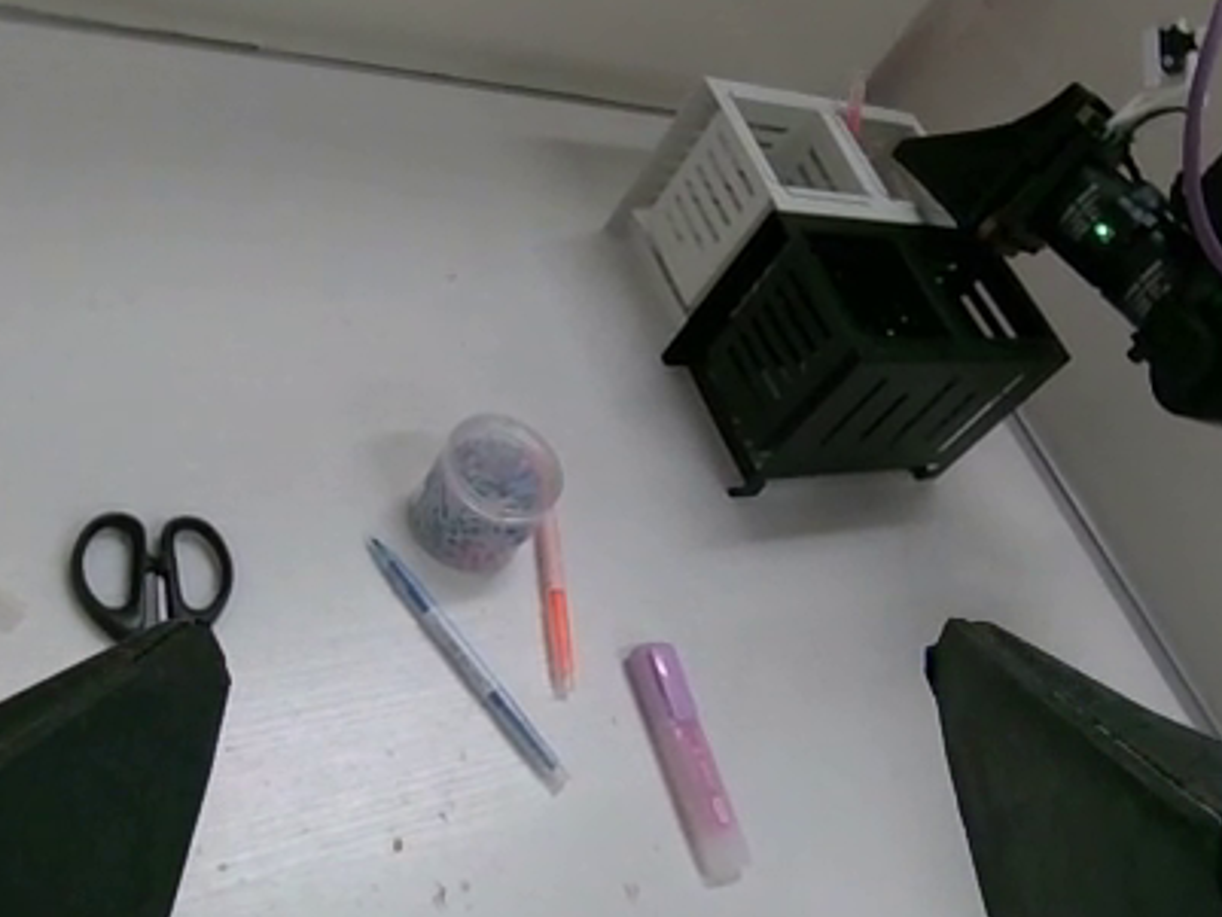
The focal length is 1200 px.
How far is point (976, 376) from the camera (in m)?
0.689
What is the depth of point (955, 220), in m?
0.736
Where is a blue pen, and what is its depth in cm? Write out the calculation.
Location: (449, 641)
Endpoints: (371, 539), (561, 785)
Size in the image = √((561 - 371)² + (785 - 539)²) = 311 px
Real size ≈ 14.5 cm
Distance from the camera = focal length × real size / size in the image = 1200 × 14.5 / 311 = 55.9 cm
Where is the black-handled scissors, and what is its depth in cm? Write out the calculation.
Location: (144, 580)
Endpoints: (71, 575), (233, 575)
Size in the image = 233 - 71 = 162 px
Real size ≈ 6.4 cm
Distance from the camera = focal length × real size / size in the image = 1200 × 6.4 / 162 = 47.4 cm
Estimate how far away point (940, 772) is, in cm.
66.0
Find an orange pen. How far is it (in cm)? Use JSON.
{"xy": [550, 574], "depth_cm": 60.2}
